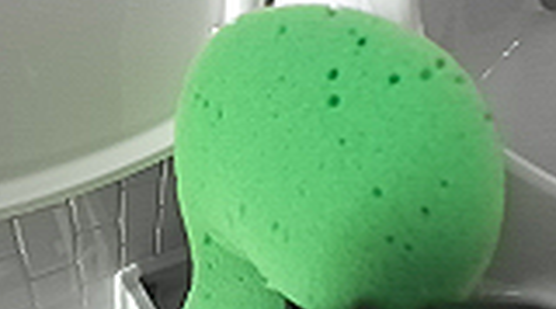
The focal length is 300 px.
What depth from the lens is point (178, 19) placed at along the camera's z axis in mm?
167

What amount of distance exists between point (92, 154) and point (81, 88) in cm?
3.8

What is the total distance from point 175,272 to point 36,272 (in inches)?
11.71

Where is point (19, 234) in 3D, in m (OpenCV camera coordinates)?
(-0.429, 0.133, 0.485)

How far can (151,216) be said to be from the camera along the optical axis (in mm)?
662

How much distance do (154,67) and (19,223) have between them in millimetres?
493

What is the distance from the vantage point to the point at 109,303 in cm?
72.5

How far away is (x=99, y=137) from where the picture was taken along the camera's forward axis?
17.0 cm

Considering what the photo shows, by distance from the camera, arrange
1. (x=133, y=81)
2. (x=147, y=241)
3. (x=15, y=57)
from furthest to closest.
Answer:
1. (x=147, y=241)
2. (x=133, y=81)
3. (x=15, y=57)

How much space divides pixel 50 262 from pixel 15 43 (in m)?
0.579

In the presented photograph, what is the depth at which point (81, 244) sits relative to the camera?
1.900 feet

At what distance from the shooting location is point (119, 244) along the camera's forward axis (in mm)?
646

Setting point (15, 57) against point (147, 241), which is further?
point (147, 241)

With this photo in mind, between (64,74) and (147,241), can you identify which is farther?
(147,241)

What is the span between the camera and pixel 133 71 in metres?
0.166

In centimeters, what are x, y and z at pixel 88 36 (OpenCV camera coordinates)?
(-9.4, -5.9, 14.8)

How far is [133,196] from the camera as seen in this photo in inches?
23.59

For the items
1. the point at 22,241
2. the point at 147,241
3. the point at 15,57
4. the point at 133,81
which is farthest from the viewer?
the point at 147,241

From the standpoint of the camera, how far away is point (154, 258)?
2.405 feet

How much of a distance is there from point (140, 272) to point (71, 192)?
62.8 cm

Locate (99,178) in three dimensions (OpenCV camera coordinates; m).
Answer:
(-0.102, 0.014, 0.169)

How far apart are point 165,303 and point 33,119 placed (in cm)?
78.0

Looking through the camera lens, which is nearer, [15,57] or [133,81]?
[15,57]
